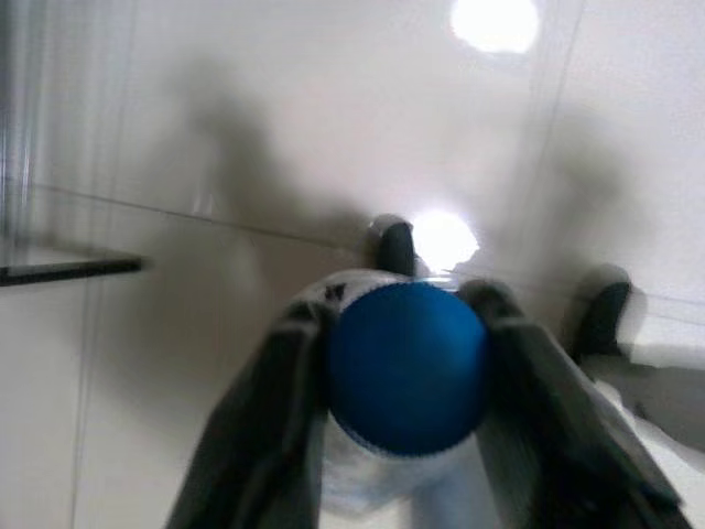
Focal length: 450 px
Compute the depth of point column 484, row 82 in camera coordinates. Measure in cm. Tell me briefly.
Relative to the camera, point column 484, row 82 sits at a depth of 53.7 cm.

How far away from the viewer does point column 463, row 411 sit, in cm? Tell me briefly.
The depth of point column 463, row 411 is 7.3 cm.

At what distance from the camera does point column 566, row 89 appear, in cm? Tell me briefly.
From the lens, point column 566, row 89 is about 54.1 cm away.

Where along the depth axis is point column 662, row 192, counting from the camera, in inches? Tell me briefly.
In this image, the depth of point column 662, row 192 is roughly 22.2 in.

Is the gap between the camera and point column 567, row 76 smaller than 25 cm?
no

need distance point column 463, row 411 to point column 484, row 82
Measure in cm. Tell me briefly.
A string stretched from point column 463, row 411 to point column 484, row 82 would measure 54.1 cm.

